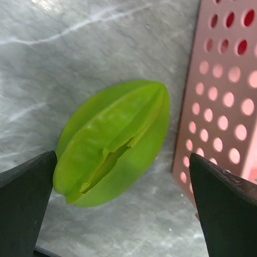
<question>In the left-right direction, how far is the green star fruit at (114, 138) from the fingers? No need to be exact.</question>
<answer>Left: 4 mm.</answer>
